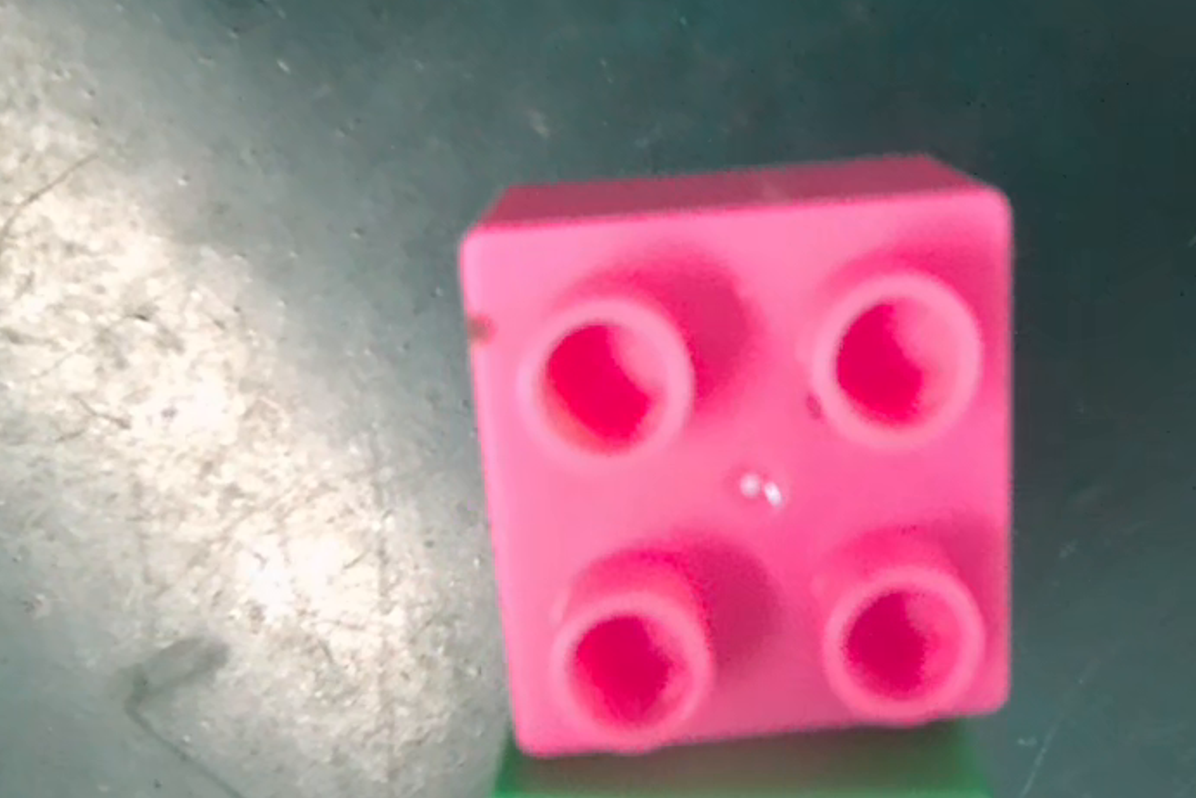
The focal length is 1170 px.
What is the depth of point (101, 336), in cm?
17.0
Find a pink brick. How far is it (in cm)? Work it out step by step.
Pixel: (738, 345)
Edge pixels: (486, 477), (1009, 435)
Span in the image = √((1009 - 486)² + (477 - 435)²) = 525 px
Actual span ≈ 3.0 cm
Depth = focal length × actual span / span in the image = 1170 × 3.0 / 525 = 6.7 cm
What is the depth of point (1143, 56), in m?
0.165
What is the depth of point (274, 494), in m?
0.176
